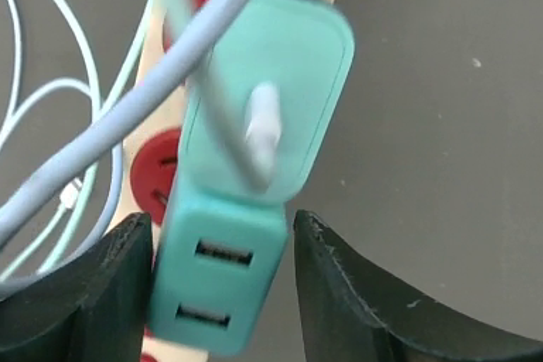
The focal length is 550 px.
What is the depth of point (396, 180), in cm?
21.2
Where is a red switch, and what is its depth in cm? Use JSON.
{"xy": [153, 167], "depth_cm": 16.0}
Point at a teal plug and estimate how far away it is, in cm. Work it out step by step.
Position in the image: (222, 245)
Edges: (159, 251), (270, 284)
Apparent size = √((270 − 159)² + (284 − 251)²) = 116 px
True size ≈ 2.5 cm
Distance from the camera = focal length × true size ÷ apparent size = 550 × 2.5 ÷ 116 = 11.9 cm
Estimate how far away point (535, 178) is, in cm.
19.2
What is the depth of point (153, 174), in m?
0.160
